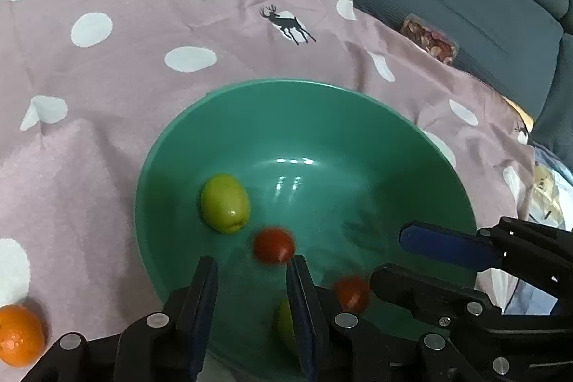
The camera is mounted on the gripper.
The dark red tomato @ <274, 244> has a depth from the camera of 19.5 cm.
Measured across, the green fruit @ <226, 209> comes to 3.5 cm.
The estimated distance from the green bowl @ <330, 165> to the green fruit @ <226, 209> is 10.5 cm.
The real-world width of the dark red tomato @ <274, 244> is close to 2.8 cm.
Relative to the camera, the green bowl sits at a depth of 25.3 cm.
